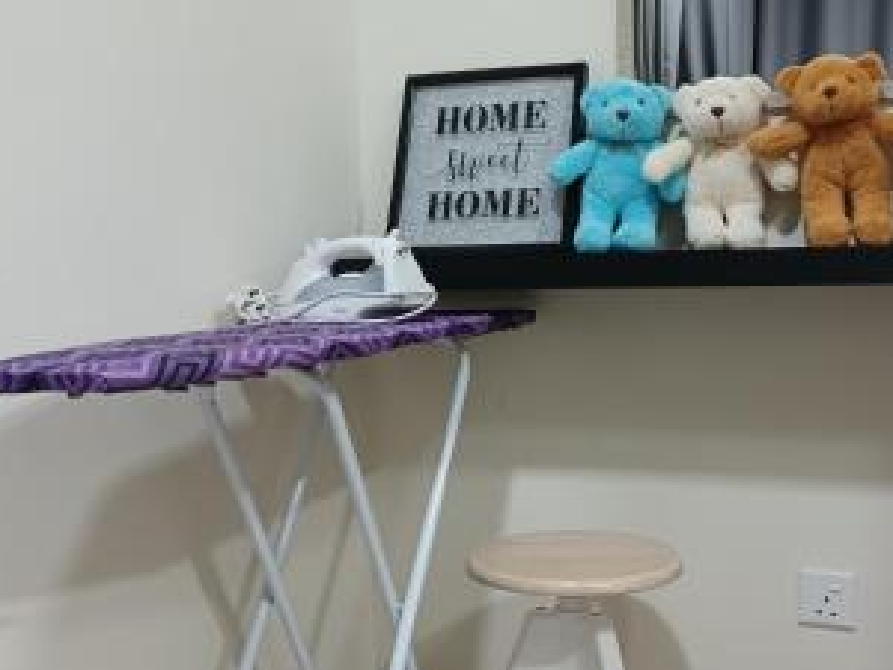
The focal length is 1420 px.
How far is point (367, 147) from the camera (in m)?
2.578
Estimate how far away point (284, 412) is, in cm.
231.1
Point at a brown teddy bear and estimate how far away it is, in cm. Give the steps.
Position in the image: (840, 147)
Opposite edges: (826, 55), (855, 242)
Span in the image = √((855 - 826)² + (242 - 55)²) = 189 px
Actual span ≈ 28.8 cm
Depth = focal length · actual span / span in the image = 1420 · 28.8 / 189 = 216.4 cm
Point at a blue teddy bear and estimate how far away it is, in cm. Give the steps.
Position in the image: (620, 168)
Opposite edges: (614, 248), (626, 81)
Span in the image = √((626 - 614)² + (248 - 81)²) = 167 px
Actual span ≈ 26.8 cm
Depth = focal length · actual span / span in the image = 1420 · 26.8 / 167 = 227.9 cm
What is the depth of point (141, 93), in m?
2.002
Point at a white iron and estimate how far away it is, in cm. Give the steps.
Position in the image: (343, 290)
Opposite edges: (230, 302), (424, 275)
Span in the image = √((424 - 230)² + (302 - 275)²) = 196 px
Actual span ≈ 28.5 cm
Depth = focal length · actual span / span in the image = 1420 · 28.5 / 196 = 206.5 cm
